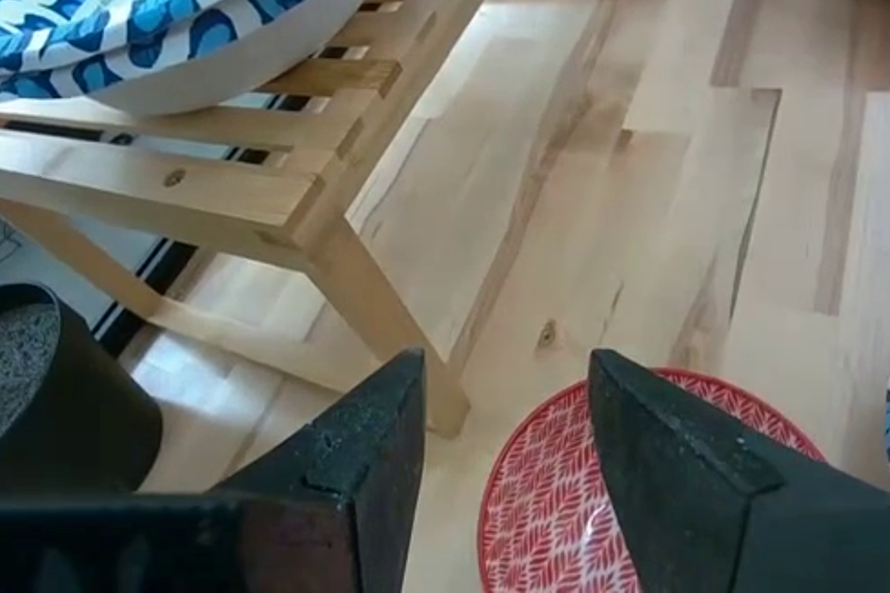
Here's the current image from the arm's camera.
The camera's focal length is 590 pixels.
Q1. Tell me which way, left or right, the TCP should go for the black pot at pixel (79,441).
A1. Left.

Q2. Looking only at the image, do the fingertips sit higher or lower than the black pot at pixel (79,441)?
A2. Higher.

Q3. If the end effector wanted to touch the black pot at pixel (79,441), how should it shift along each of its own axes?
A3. Left by 194 mm, then down by 120 mm, then forward by 143 mm.

